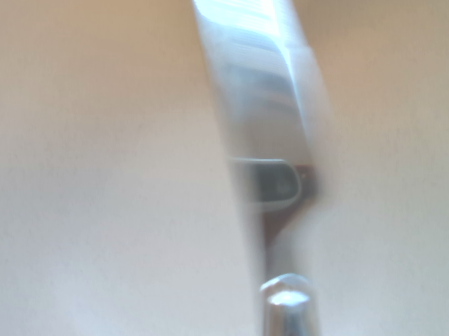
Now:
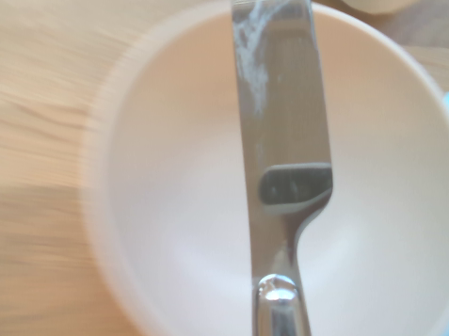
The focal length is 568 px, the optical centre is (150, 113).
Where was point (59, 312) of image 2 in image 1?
out of view
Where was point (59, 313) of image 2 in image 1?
out of view
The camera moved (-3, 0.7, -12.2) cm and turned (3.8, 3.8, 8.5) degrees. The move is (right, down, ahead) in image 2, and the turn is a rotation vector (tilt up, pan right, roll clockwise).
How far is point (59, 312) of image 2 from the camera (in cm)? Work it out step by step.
Match in image 1: out of view, so can't triangulate
Depth: about 33.6 cm
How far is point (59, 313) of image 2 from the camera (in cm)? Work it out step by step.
Match in image 1: out of view, so can't triangulate
Depth: about 33.6 cm
